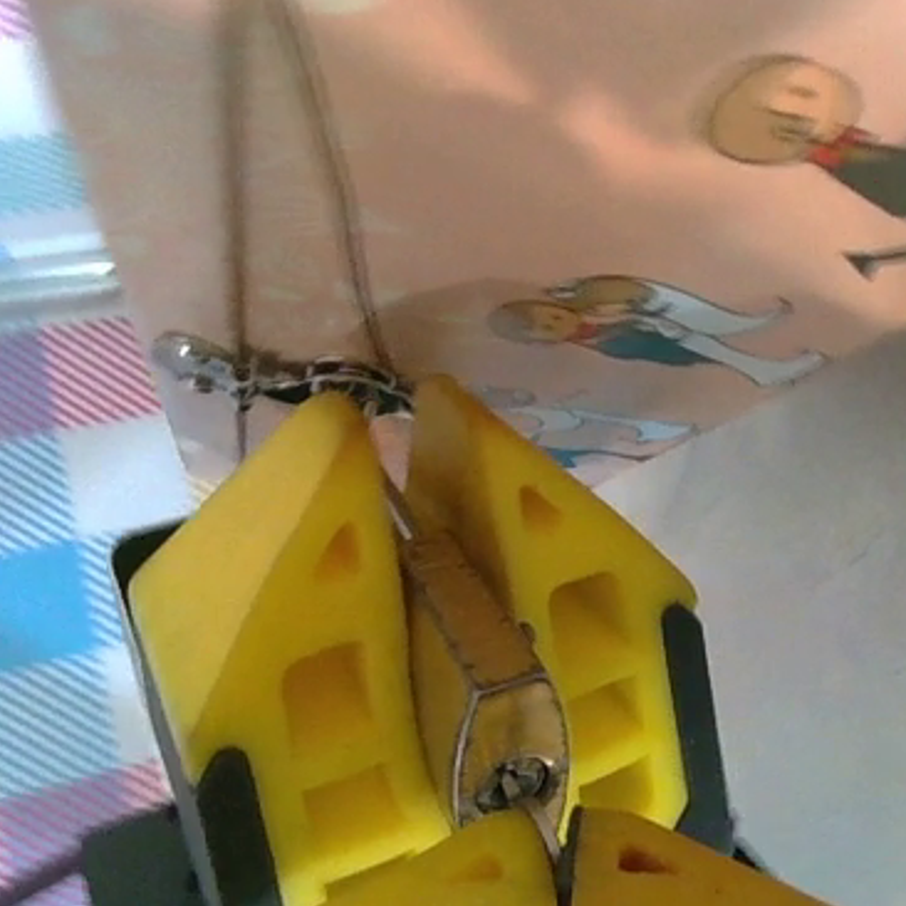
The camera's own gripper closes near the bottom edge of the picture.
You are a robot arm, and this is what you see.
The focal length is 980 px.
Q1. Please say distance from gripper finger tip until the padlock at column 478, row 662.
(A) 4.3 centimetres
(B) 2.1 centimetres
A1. B

